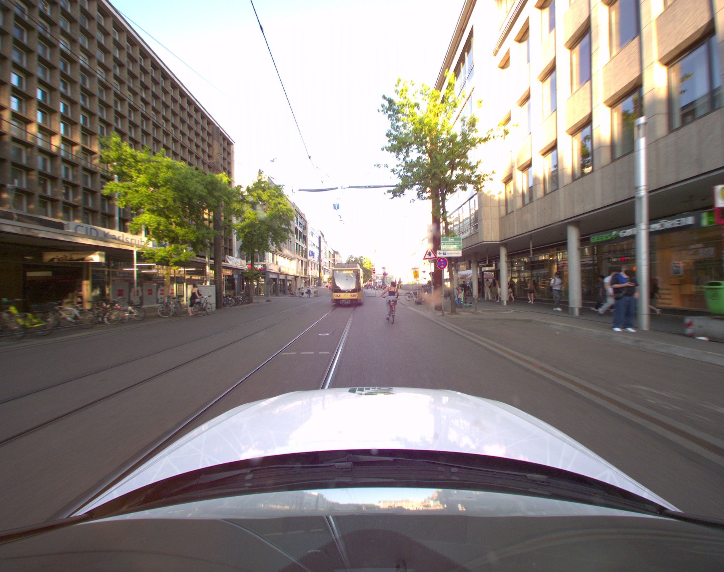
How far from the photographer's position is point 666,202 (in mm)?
8590

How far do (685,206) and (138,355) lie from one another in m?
17.0

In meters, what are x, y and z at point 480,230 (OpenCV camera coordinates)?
(7.00, -3.27, 16.78)

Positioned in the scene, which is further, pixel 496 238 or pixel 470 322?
pixel 496 238

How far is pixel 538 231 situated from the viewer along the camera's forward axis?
1294 cm

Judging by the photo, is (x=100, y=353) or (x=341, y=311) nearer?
(x=100, y=353)

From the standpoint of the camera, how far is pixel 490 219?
1634cm

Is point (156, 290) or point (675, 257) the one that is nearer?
point (675, 257)

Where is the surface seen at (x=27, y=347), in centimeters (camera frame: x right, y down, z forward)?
(-903, 164, 720)

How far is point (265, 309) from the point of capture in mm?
18414

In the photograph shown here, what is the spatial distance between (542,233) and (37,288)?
26561 millimetres

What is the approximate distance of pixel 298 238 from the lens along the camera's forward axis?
202ft

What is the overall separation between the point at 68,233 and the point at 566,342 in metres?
17.7

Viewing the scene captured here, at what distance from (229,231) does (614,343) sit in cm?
2646

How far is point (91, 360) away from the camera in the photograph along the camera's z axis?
19.6ft

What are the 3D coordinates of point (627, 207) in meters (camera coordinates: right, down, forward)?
(8.77, -2.55, 9.14)

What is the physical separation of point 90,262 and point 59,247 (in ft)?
5.51

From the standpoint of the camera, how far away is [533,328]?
899 cm

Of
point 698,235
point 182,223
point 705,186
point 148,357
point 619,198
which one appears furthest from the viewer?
point 182,223

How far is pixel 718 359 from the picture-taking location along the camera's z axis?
4.85 metres

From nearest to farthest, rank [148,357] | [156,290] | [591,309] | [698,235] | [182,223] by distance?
1. [148,357]
2. [698,235]
3. [591,309]
4. [182,223]
5. [156,290]

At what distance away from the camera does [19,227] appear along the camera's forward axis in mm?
9303

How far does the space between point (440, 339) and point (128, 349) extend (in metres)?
8.26
